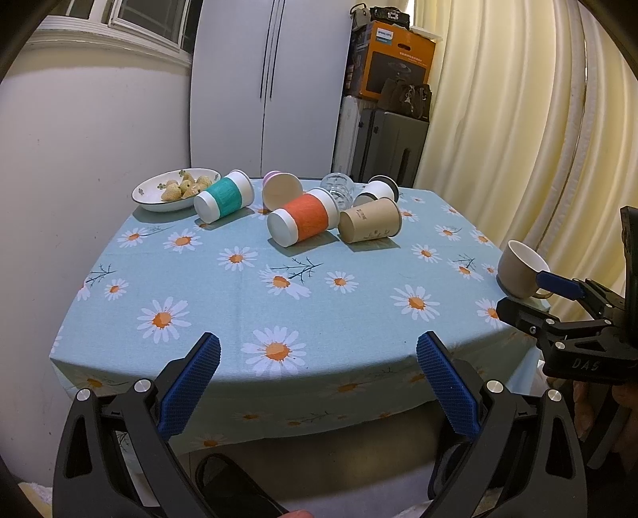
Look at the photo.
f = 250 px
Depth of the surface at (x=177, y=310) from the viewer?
9.5 inches or so.

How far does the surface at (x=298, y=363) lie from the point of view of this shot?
It's 8.6 inches away.

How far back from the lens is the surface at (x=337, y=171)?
Estimated at 66.3 inches.

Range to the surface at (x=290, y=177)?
About 16.4 inches.

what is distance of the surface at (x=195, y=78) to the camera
The depth is 42.1 inches.

